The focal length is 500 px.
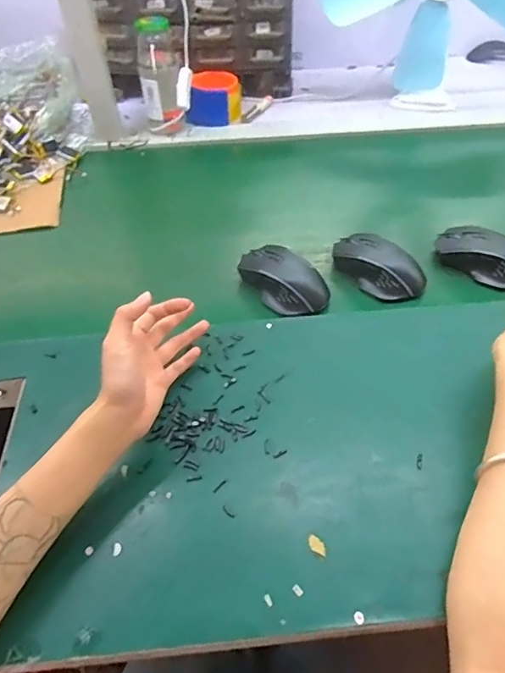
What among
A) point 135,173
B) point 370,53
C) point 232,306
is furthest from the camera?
point 370,53

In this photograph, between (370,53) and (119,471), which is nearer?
(119,471)

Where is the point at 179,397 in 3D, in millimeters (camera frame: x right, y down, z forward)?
(-72, 60, 506)

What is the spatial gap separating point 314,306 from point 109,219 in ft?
1.089

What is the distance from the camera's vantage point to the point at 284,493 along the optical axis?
0.443 m

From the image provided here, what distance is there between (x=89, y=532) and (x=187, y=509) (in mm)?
82

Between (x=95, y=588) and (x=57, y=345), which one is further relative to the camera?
(x=57, y=345)

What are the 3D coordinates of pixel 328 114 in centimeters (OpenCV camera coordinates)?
(13.4, -39.2, 86.3)

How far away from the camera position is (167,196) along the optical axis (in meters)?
0.728

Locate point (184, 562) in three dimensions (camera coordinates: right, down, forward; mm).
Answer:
(-54, 179, 413)

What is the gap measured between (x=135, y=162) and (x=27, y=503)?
0.572 meters

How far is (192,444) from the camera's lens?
1.556ft

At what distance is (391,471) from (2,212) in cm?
62.7

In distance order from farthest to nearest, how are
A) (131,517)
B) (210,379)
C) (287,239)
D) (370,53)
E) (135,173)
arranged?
(370,53) → (135,173) → (287,239) → (210,379) → (131,517)

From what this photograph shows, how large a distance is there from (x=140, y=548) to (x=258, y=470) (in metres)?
0.115

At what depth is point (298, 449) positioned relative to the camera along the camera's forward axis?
468 millimetres

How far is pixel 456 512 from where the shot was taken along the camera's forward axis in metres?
0.417

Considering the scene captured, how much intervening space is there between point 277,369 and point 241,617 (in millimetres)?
222

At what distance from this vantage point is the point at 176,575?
408 millimetres

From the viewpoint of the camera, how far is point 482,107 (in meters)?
0.827

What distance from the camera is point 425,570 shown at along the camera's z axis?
0.392 m

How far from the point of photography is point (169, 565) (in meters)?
0.412

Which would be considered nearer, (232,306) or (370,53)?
(232,306)
